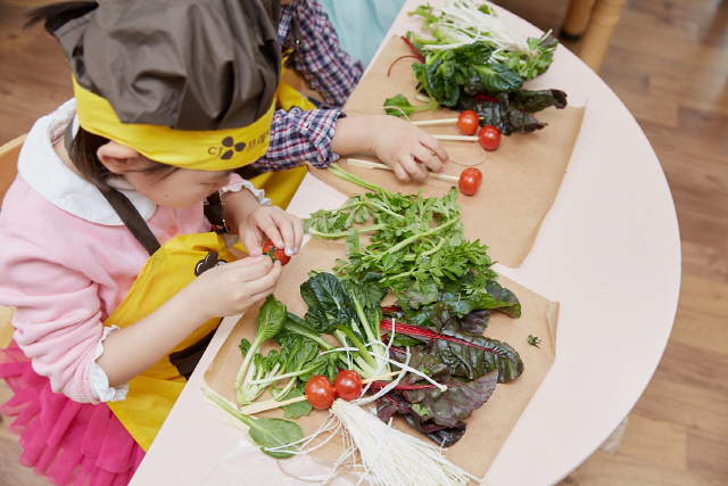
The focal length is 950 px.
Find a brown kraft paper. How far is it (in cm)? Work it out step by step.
Location: (481, 418)
Edges: (229, 336), (539, 380)
Size in pixels = √((539 − 229)² + (380 − 336)²) = 313 px
Actual size ≈ 30.6 cm
Distance from the camera = focal length × actual size / size in pixels = 950 × 30.6 / 313 = 92.9 cm
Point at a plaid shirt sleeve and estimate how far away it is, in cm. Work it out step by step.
Location: (300, 139)
Edges: (253, 165), (344, 115)
Size in pixels = √((344 − 253)² + (165 − 115)²) = 104 px
Actual size ≈ 12.1 cm
Distance from the camera = focal length × actual size / size in pixels = 950 × 12.1 / 104 = 110.5 cm
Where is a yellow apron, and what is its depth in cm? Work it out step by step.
Location: (168, 283)
Edges: (124, 423), (288, 85)
Size in pixels = √((288 − 124)² + (423 − 85)²) = 376 px
Actual size ≈ 40.1 cm
Distance from the camera = focal length × actual size / size in pixels = 950 × 40.1 / 376 = 101.3 cm
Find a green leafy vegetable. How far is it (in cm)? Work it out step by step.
Location: (262, 332)
Edges: (238, 403), (276, 299)
Size in pixels = √((276 − 238)² + (403 − 299)²) = 111 px
Actual size ≈ 10.7 cm
Distance from the camera = focal length × actual size / size in pixels = 950 × 10.7 / 111 = 91.6 cm
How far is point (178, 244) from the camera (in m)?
0.991
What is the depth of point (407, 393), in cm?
89.8
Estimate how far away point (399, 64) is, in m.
1.202
